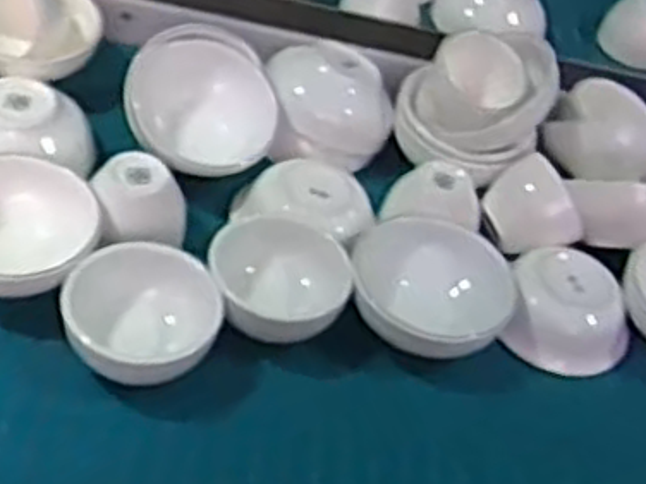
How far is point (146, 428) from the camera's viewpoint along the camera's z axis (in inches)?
27.42

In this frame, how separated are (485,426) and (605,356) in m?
0.122

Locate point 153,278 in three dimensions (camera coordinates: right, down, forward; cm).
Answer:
(-11.4, 2.5, 73.6)

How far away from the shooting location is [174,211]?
0.791 meters

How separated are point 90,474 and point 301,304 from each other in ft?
0.647

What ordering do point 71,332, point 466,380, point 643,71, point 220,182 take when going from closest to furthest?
1. point 71,332
2. point 466,380
3. point 220,182
4. point 643,71

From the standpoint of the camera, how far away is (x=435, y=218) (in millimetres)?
832

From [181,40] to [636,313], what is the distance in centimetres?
39.6

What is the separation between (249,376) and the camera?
2.419ft

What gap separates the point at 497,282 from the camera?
30.80 inches

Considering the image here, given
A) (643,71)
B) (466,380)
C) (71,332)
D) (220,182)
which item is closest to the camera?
(71,332)

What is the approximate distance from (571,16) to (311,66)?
0.355 m

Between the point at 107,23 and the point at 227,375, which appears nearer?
the point at 227,375

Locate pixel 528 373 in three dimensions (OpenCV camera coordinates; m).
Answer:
(0.148, 0.095, 0.789)

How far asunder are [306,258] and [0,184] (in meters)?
0.217

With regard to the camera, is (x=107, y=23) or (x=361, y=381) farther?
(x=107, y=23)

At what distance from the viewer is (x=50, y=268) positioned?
2.447 feet

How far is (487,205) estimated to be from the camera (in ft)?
2.785

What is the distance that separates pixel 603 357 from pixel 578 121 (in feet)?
0.677

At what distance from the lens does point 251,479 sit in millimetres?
687

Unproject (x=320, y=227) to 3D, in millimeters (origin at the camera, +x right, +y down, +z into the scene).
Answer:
(-2, -11, 806)

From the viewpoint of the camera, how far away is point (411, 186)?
2.762 ft
